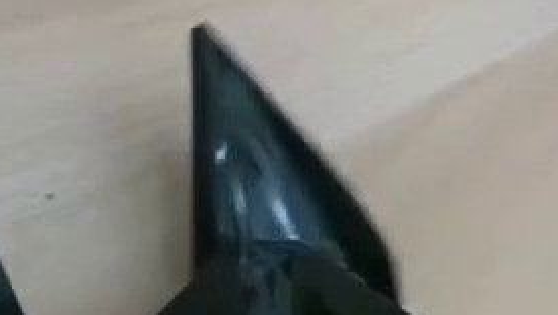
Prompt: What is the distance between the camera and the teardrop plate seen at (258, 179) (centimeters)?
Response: 13.7 cm

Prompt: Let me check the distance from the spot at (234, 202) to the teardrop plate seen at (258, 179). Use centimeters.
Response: 0.8 cm

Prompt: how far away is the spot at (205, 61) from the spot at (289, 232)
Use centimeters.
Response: 4.0 cm

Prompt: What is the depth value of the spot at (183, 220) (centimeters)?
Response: 15.9 cm

